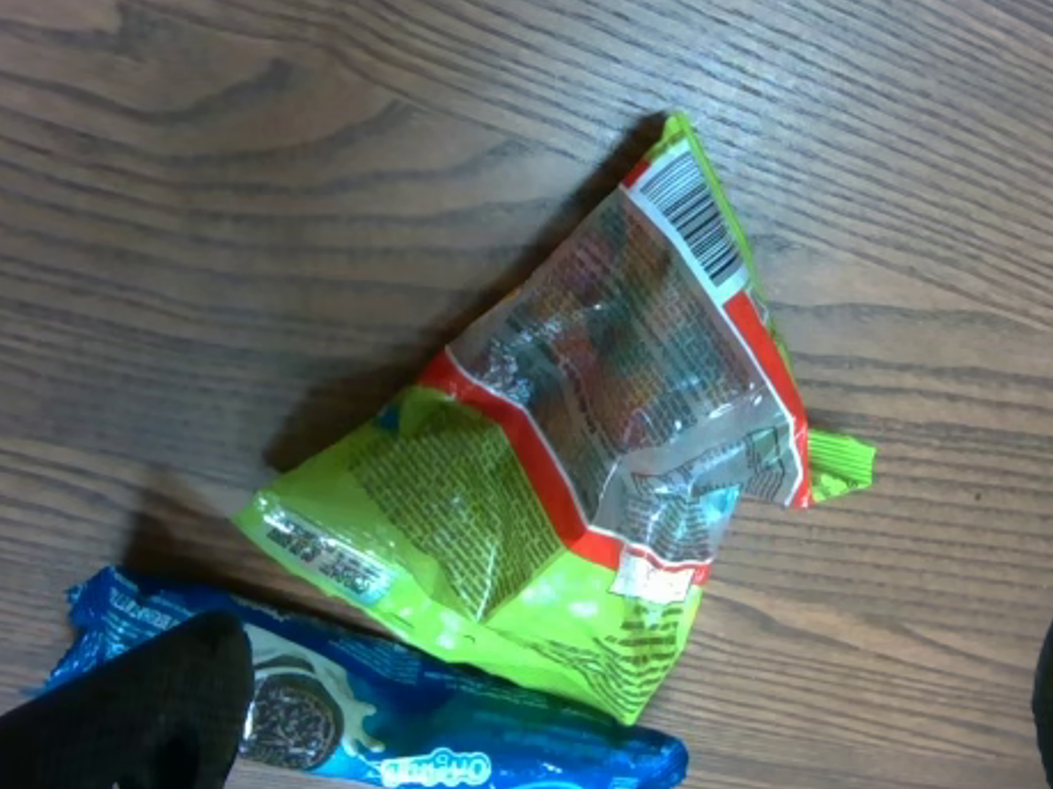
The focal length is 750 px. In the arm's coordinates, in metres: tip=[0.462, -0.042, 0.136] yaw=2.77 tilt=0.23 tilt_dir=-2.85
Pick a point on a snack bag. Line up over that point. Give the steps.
Snack bag: at (508, 517)
Where the gripper would land: (553, 390)
Gap right in the picture ≈ -0.014 m
Gap up in the picture ≈ -0.033 m
Picture right, in the arm's axes = (cos(yaw), sin(yaw)) = (cos(2.77), sin(2.77)) = (-0.932, 0.363)
Picture up, in the arm's axes = (-sin(yaw), cos(yaw)) = (-0.363, -0.932)
Move = gap right * picture right + gap up * picture up = -0.014 * (-0.932, 0.363) + (-0.033) * (-0.363, -0.932) = (0.025, 0.026) m
New position = tip + move = (0.462, -0.042) + (0.025, 0.026) = (0.487, -0.016) m
Distance to move = sqrt(0.025^2 + 0.026^2) = 0.036 m
Lined up before the move (within 0.02 m)? 0.036 >= 0.02, so no
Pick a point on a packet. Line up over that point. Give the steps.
Packet: at (365, 712)
Where the gripper would land: (553, 390)
Gap right in the picture ≈ -0.059 m
Gap up in the picture ≈ -0.097 m
Picture right, in the arm's axes = (cos(yaw), sin(yaw)) = (cos(2.77), sin(2.77)) = (-0.932, 0.363)
Picture up, in the arm's axes = (-sin(yaw), cos(yaw)) = (-0.363, -0.932)
Move = gap right * picture right + gap up * picture up = -0.059 * (-0.932, 0.363) + (-0.097) * (-0.363, -0.932) = (0.090, 0.069) m
New position = tip + move = (0.462, -0.042) + (0.090, 0.069) = (0.552, 0.027) m
Distance to move = sqrt(0.090^2 + 0.069^2) = 0.113 m
Lined up before the move (within 0.02 m)? 0.113 >= 0.02, so no
